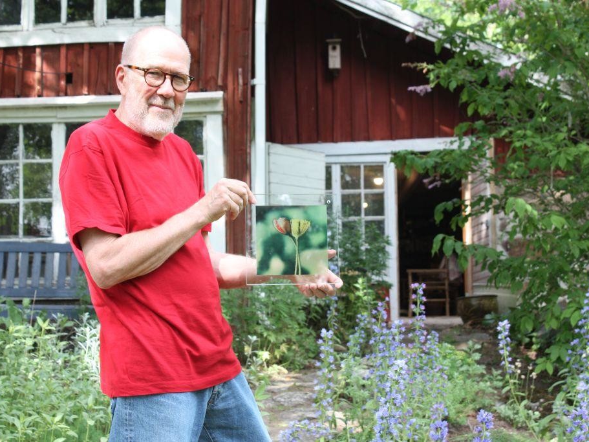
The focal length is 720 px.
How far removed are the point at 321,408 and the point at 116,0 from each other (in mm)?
5874

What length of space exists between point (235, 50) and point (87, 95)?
162 centimetres

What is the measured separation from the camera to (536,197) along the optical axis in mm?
5827

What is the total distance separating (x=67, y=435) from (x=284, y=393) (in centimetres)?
199

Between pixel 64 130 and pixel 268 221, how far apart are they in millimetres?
6246

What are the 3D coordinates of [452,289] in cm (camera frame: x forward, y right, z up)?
(1207, 265, -115)

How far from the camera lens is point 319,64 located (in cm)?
931

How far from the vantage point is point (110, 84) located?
24.8ft

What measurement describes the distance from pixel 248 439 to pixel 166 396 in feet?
1.17

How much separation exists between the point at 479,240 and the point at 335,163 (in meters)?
2.38

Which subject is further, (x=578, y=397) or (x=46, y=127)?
(x=46, y=127)

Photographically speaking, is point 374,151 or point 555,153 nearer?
point 555,153

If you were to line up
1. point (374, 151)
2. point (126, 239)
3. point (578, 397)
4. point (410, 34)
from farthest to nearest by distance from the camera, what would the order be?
point (374, 151)
point (410, 34)
point (578, 397)
point (126, 239)

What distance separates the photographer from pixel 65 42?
7575 millimetres

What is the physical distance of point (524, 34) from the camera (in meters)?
5.08

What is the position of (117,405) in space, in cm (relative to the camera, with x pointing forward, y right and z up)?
(161, -40, -41)

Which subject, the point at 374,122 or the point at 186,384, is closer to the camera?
the point at 186,384

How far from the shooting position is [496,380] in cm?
486

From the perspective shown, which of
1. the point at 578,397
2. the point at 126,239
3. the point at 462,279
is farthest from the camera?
the point at 462,279

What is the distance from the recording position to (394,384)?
250cm

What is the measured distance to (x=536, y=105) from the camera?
558 cm

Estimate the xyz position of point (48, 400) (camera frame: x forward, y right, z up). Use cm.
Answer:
(311, -106, -78)

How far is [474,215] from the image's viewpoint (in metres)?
5.48
